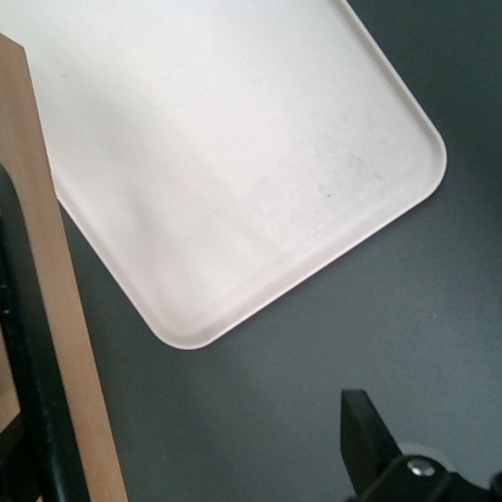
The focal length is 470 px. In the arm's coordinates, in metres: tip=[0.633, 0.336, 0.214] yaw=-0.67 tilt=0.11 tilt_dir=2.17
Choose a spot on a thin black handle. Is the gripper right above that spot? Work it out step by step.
Thin black handle: at (15, 312)
Spot straight below the gripper: (245, 275)
Gap right in the image ~ -0.037 m
Gap up in the image ~ 0.040 m (measured parallel to the ground, though from here the point appears below the landing spot)
Image right, in the arm's axes = (cos(yaw), sin(yaw)) = (cos(-0.67), sin(-0.67)) = (0.784, -0.621)
Image up, in the arm's axes = (-sin(yaw), cos(yaw)) = (0.621, 0.784)
Move = gap right * image right + gap up * image up = -0.037 * (0.784, -0.621) + 0.040 * (0.621, 0.784) = (-0.004, 0.054) m
New position = tip + move = (0.633, 0.336) + (-0.004, 0.054) = (0.629, 0.390) m
Length of the move = sqrt((-0.004)**2 + 0.054**2) = 0.054 m
Lined up (within 0.02 m)? 0.054 >= 0.02, so no
